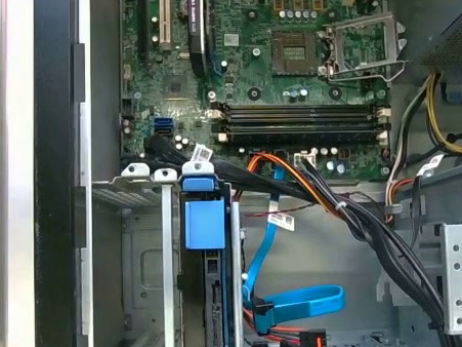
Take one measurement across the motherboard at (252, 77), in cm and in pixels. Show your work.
Real size ≈ 23.6 cm
Edges: (122, 77), (386, 77)
Apparent size = 386 − 122 = 264 px
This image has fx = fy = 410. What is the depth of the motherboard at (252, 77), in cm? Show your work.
Distance = focal length × real size ÷ apparent size = 410 × 23.6 ÷ 264 = 36.7 cm
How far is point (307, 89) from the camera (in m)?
0.37
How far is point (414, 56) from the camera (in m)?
0.34
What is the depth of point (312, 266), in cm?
38.4
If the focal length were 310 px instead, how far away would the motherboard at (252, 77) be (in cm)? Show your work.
Distance = focal length × real size ÷ apparent size = 310 × 23.6 ÷ 264 = 27.7 cm
